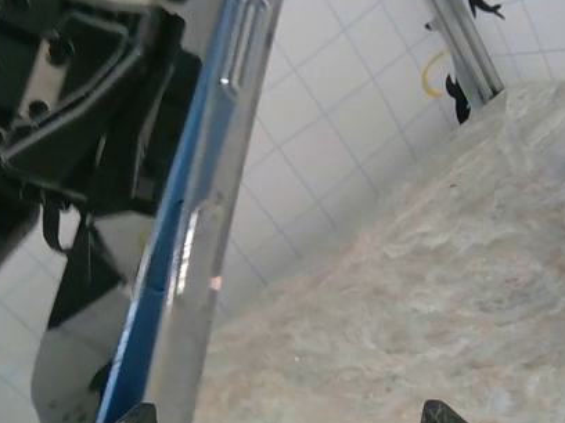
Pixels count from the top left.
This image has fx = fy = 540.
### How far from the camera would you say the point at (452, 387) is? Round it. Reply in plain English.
Along the camera's viewing axis, the point at (452, 387) is 42 cm out.

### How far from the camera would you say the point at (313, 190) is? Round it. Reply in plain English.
Along the camera's viewing axis, the point at (313, 190) is 81 cm out.

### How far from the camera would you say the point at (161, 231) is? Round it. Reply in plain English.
Along the camera's viewing axis, the point at (161, 231) is 10 cm out.

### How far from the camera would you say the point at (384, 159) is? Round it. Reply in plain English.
Along the camera's viewing axis, the point at (384, 159) is 84 cm out.

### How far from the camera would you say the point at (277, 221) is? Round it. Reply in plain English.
Along the camera's viewing axis, the point at (277, 221) is 80 cm out.

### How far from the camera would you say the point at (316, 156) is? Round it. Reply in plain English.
Along the camera's viewing axis, the point at (316, 156) is 80 cm out.

